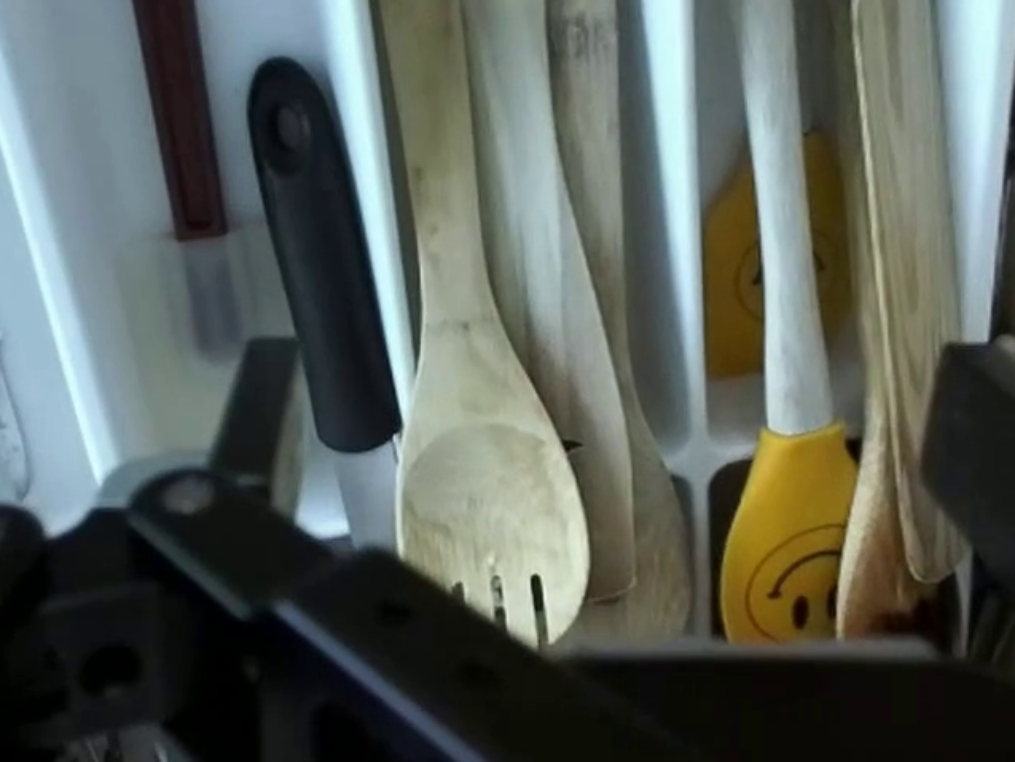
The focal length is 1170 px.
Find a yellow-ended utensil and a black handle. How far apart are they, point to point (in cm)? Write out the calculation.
Yellow-ended utensil: at (783, 552), depth ≈ 38.6 cm
Black handle: at (293, 134), depth ≈ 35.6 cm
Offset in the image plane ≈ 20.8 cm
Depth offset = 38.6 - 35.6 = 3.0 cm
Straight-line distance = sqrt(offset in the image plane^2 + depth offset^2) = sqrt(20.8^2 + 3.0^2) = 21.0 cm
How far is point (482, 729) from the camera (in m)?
0.078
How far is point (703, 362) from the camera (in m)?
0.375
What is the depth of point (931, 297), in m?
0.362
